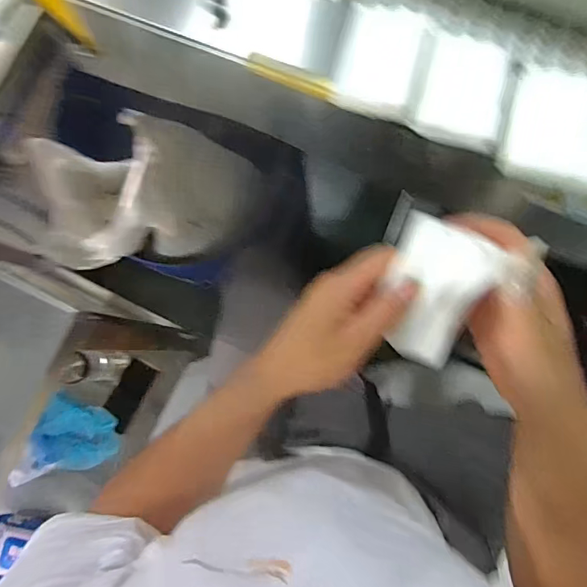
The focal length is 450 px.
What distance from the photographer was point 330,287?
1.153 ft

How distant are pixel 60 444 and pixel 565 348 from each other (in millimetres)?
954

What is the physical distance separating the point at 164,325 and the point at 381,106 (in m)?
0.798

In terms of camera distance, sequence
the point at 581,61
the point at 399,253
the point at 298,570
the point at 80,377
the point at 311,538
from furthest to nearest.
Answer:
the point at 80,377, the point at 581,61, the point at 399,253, the point at 311,538, the point at 298,570

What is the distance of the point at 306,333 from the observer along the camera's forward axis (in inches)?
13.74

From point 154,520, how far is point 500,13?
25.51 inches

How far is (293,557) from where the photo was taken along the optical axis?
276 millimetres

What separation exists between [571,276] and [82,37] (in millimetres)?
1106

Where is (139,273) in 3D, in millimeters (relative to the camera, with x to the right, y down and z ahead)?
(-427, -56, 1232)

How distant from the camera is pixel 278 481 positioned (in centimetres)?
38.3

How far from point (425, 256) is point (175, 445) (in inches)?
10.12

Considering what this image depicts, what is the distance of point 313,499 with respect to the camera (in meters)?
0.354

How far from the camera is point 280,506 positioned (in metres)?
0.335

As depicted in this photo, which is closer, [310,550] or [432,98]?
[310,550]

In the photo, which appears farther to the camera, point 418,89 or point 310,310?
point 418,89

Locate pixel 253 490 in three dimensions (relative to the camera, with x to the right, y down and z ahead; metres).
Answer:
(-0.032, 0.160, 0.361)

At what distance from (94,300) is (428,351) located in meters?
0.876

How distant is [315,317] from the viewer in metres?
0.349

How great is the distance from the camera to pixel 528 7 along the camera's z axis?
0.523 meters

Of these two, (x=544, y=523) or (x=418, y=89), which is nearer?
(x=544, y=523)

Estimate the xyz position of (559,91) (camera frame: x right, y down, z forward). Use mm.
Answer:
(281, -214, 482)

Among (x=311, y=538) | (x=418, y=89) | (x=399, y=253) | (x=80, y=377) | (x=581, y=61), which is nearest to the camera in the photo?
(x=311, y=538)

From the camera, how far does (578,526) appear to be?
0.360 meters
